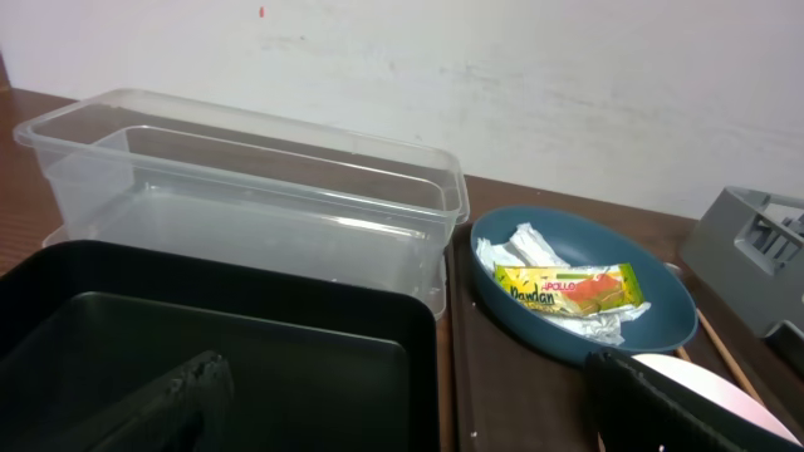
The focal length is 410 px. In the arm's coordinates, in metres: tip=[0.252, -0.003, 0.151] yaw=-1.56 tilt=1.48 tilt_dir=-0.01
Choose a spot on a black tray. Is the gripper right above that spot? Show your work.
Black tray: at (116, 309)
Where the gripper would land: below the image
Offset right in the image ≈ -0.175 m
Offset up in the image ≈ 0.153 m
Image right, in the arm's axes = (cos(yaw), sin(yaw)) = (cos(-1.56), sin(-1.56)) = (0.011, -1.000)
Image up, in the arm's axes = (-sin(yaw), cos(yaw)) = (1.000, 0.011)
Move = offset right × image right + offset up × image up = -0.175 × (0.011, -1.000) + 0.153 × (1.000, 0.011) = (0.151, 0.177) m
Target = tip + move = (0.252, -0.003) + (0.151, 0.177) = (0.403, 0.174) m
Length of the move = √(0.151² + 0.177²) = 0.233 m
Lined up (within 0.02 m)? 0.233 ≥ 0.02, so no
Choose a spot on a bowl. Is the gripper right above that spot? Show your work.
Bowl: at (584, 242)
Where the gripper would land: below the image
Offset right in the image ≈ 0.226 m
Offset up in the image ≈ 0.305 m
Image right, in the arm's axes = (cos(yaw), sin(yaw)) = (cos(-1.56), sin(-1.56)) = (0.011, -1.000)
Image up, in the arm's axes = (-sin(yaw), cos(yaw)) = (1.000, 0.011)
Move = offset right × image right + offset up × image up = 0.226 × (0.011, -1.000) + 0.305 × (1.000, 0.011) = (0.307, -0.223) m
Target = tip + move = (0.252, -0.003) + (0.307, -0.223) = (0.559, -0.226) m
Length of the move = √(0.307² + (-0.223)²) = 0.379 m
Lined up (within 0.02 m)? 0.379 ≥ 0.02, so no
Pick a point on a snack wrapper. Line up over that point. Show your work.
Snack wrapper: at (575, 290)
Where the gripper would land: below the image
Offset right in the image ≈ 0.187 m
Offset up in the image ≈ 0.222 m
Image right, in the arm's axes = (cos(yaw), sin(yaw)) = (cos(-1.56), sin(-1.56)) = (0.011, -1.000)
Image up, in the arm's axes = (-sin(yaw), cos(yaw)) = (1.000, 0.011)
Move = offset right × image right + offset up × image up = 0.187 × (0.011, -1.000) + 0.222 × (1.000, 0.011) = (0.224, -0.185) m
Target = tip + move = (0.252, -0.003) + (0.224, -0.185) = (0.476, -0.188) m
Length of the move = √(0.224² + (-0.185)²) = 0.291 m
Lined up before the move (within 0.02 m)? 0.291 ≥ 0.02, so no
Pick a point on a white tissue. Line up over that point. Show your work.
White tissue: at (525, 249)
Where the gripper would land: below the image
Offset right in the image ≈ 0.149 m
Offset up in the image ≈ 0.269 m
Image right, in the arm's axes = (cos(yaw), sin(yaw)) = (cos(-1.56), sin(-1.56)) = (0.011, -1.000)
Image up, in the arm's axes = (-sin(yaw), cos(yaw)) = (1.000, 0.011)
Move = offset right × image right + offset up × image up = 0.149 × (0.011, -1.000) + 0.269 × (1.000, 0.011) = (0.271, -0.146) m
Target = tip + move = (0.252, -0.003) + (0.271, -0.146) = (0.523, -0.149) m
Length of the move = √(0.271² + (-0.146)²) = 0.308 m
Lined up before the move (within 0.02 m)? 0.308 ≥ 0.02, so no
